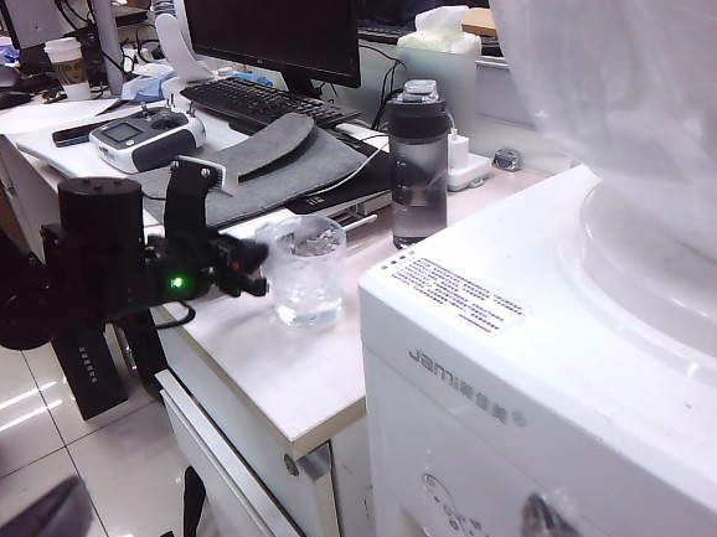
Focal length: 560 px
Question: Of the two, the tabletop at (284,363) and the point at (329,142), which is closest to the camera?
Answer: The tabletop at (284,363).

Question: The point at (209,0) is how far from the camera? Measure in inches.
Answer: 45.2 in.

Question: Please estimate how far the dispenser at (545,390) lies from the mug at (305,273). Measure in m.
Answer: 0.389 m.

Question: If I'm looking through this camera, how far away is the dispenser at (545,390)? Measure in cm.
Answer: 22.1 cm.

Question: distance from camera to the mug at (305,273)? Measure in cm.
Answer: 58.6 cm.

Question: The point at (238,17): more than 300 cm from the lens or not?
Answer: Nope.

